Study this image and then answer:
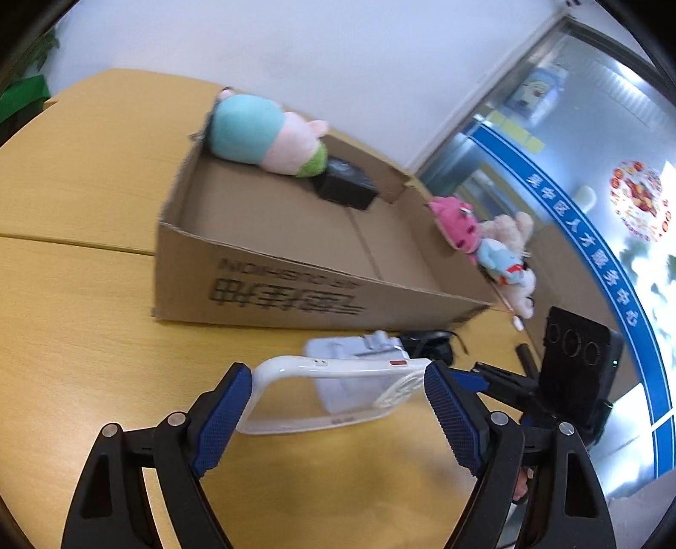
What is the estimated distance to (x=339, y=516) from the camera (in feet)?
0.42

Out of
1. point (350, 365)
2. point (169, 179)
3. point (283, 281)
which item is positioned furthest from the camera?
point (169, 179)

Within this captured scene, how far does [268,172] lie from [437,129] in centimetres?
98.9

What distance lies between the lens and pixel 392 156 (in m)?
1.07

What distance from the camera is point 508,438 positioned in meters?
0.05

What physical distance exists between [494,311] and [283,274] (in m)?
0.64

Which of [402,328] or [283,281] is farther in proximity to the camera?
[402,328]

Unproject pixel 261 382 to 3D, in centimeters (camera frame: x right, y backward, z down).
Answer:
(-3.5, -10.8, 4.9)

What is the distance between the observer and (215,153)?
29.4 cm

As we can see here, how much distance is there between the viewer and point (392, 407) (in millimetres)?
191

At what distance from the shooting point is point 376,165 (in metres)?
0.50

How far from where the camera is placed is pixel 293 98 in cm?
75.8

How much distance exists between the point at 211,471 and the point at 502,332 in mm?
653

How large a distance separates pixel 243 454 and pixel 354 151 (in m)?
0.49

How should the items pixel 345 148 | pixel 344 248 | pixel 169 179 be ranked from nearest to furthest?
pixel 169 179 → pixel 344 248 → pixel 345 148

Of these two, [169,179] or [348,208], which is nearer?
[169,179]

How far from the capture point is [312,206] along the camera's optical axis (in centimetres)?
36.6

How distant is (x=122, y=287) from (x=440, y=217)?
2.283 ft

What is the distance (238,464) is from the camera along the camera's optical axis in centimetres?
12.4

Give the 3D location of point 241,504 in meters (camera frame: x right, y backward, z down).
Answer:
(-0.061, -0.105, 0.141)

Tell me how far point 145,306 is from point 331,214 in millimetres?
286

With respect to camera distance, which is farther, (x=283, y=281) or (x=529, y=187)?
(x=529, y=187)

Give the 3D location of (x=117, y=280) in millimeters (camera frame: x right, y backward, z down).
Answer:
(-172, -149, 1)
